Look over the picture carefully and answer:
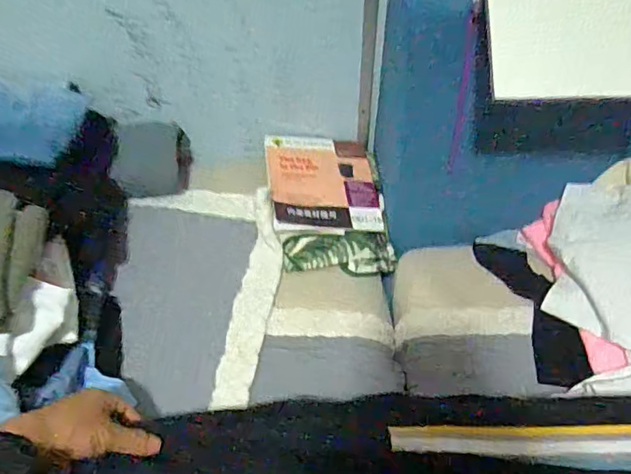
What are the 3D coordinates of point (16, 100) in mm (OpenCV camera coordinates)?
(-410, -187, 725)

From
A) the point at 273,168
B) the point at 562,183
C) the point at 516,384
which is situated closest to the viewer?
the point at 516,384

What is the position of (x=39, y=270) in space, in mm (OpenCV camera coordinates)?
(-306, 38, 588)

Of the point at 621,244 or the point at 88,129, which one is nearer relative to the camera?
the point at 621,244

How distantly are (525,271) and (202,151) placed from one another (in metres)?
0.524

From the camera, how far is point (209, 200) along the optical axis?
0.812m

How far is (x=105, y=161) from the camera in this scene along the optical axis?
0.795 metres

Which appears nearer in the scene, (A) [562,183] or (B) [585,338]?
(B) [585,338]

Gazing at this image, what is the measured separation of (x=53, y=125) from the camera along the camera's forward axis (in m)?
0.743

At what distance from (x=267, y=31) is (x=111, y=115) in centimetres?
26.1

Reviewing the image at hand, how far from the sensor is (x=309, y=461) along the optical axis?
0.607 meters

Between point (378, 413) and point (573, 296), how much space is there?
0.928 feet

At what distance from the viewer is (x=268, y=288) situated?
2.333 ft

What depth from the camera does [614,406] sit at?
1.714 ft

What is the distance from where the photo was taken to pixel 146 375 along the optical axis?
2.074ft

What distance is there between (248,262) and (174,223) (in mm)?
131

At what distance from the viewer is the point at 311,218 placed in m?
0.777

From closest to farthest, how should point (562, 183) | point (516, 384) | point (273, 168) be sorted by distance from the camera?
point (516, 384) < point (562, 183) < point (273, 168)

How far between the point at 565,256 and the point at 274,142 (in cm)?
45.6

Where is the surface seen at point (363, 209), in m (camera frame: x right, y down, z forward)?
(0.073, -0.041, 0.799)

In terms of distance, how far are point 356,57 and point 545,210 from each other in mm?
353

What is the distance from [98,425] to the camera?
1.629ft

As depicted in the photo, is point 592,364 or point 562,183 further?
point 562,183
